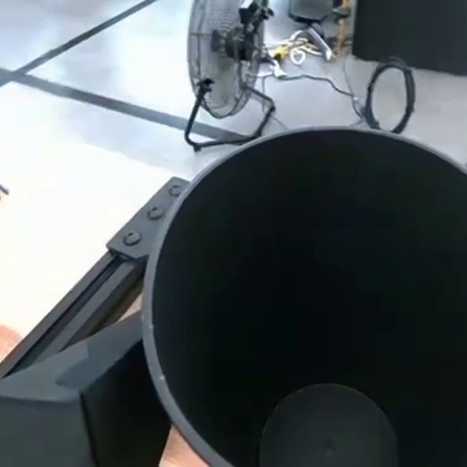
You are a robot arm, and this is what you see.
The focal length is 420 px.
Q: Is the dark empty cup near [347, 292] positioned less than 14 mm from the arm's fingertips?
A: No.
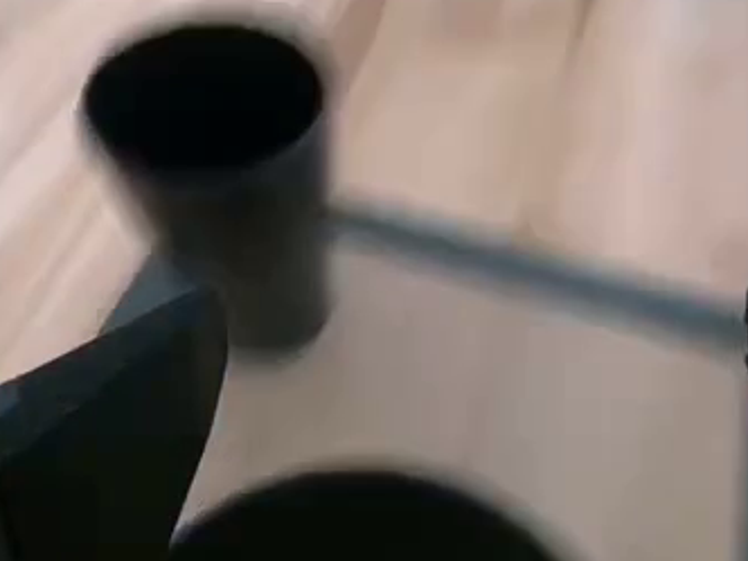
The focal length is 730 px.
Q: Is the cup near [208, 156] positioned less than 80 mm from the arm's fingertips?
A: No.
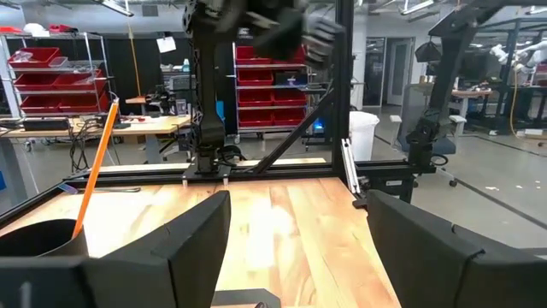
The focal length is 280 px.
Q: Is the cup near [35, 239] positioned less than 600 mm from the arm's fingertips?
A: Yes.
